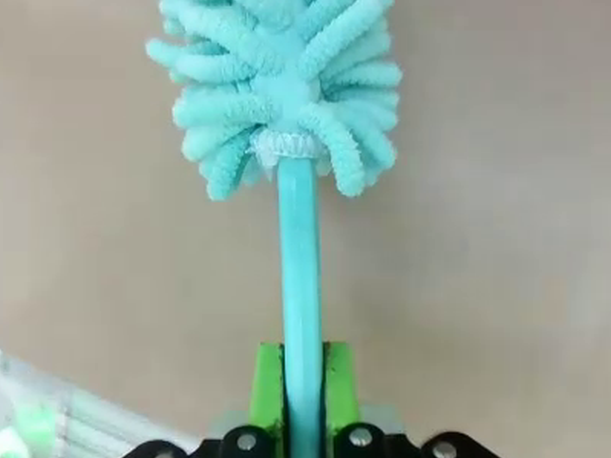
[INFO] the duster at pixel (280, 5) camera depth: 4in
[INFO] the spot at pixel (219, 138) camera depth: 5in
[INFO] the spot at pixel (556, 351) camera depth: 12in
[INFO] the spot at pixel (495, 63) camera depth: 12in
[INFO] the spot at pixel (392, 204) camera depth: 12in
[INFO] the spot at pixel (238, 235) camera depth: 13in
